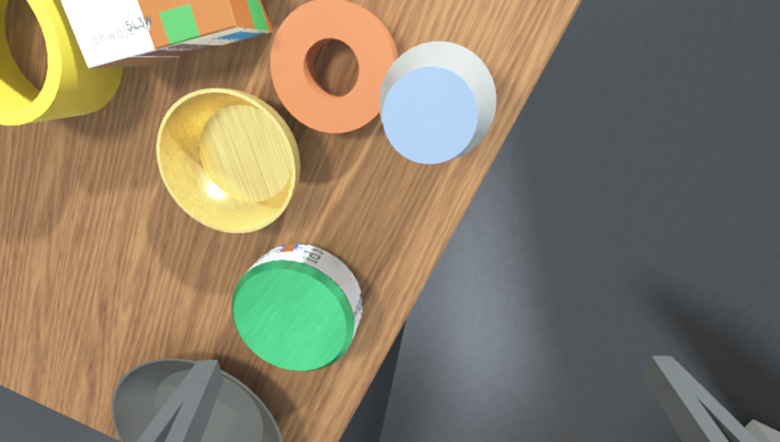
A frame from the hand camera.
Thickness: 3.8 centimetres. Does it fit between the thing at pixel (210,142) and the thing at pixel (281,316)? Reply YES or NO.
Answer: NO.
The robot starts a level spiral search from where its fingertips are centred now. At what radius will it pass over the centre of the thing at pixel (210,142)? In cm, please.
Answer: 13.4 centimetres.
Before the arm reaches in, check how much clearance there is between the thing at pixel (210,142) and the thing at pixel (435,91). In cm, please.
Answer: 6.7 centimetres.
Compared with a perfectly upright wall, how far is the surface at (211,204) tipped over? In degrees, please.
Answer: 23°.
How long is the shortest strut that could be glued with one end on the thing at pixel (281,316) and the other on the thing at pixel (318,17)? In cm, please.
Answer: 8.1 centimetres.
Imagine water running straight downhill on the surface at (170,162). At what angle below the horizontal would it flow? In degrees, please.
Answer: 81°.
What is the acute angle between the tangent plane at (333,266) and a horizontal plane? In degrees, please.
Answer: 90°.
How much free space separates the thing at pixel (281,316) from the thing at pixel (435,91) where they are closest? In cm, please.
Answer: 10.7 centimetres.
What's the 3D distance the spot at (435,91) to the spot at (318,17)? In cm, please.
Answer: 13.5 centimetres.
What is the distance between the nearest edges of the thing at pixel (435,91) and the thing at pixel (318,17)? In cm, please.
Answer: 0.5 centimetres.
